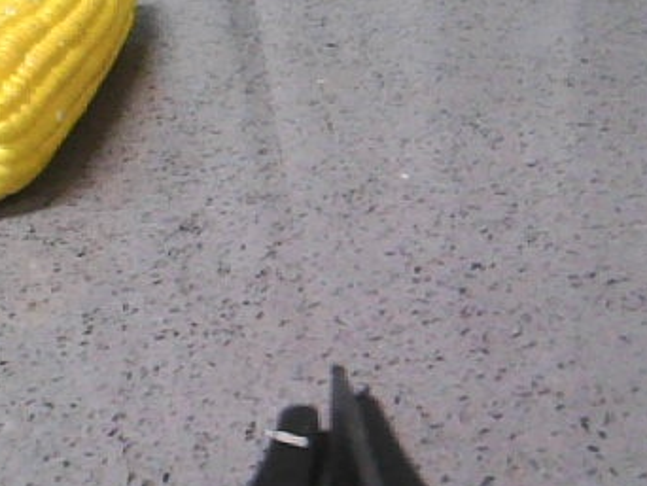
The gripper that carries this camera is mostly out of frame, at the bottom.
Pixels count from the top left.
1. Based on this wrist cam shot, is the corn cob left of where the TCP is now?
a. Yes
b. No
a. Yes
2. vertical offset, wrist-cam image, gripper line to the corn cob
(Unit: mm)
Up 12 mm
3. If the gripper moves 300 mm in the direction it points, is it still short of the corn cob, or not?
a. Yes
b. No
b. No
